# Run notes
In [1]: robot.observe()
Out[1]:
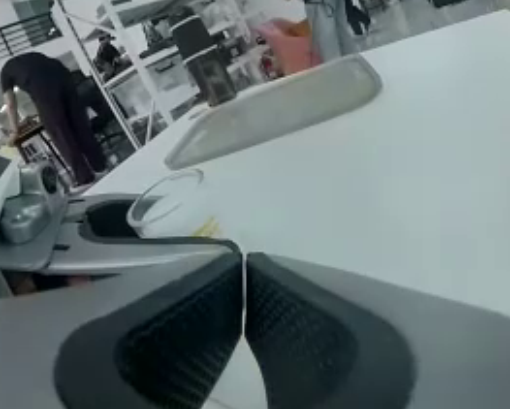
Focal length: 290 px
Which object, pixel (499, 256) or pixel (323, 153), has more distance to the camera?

Pixel (323, 153)

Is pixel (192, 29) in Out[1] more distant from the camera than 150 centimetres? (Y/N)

N

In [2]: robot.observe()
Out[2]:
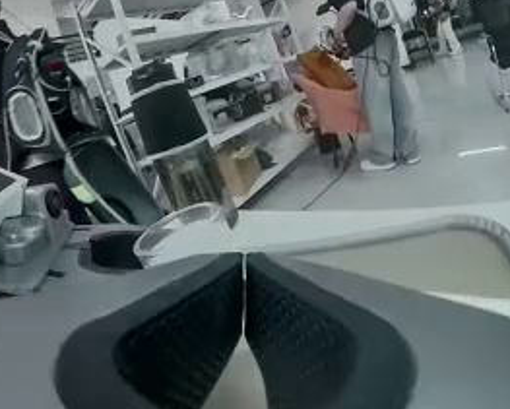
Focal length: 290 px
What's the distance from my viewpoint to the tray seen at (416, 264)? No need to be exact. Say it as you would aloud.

Twenty-four centimetres

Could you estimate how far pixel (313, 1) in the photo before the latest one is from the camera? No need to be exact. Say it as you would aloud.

One hundred seventy-seven centimetres

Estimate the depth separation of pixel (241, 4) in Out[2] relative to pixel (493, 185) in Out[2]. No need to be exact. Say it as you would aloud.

Eighty-six centimetres

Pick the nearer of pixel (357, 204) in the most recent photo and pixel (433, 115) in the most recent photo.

Pixel (357, 204) in the most recent photo

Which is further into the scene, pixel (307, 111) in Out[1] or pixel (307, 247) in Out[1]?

Pixel (307, 111) in Out[1]

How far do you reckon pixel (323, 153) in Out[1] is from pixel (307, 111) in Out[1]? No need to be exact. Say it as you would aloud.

Twelve centimetres

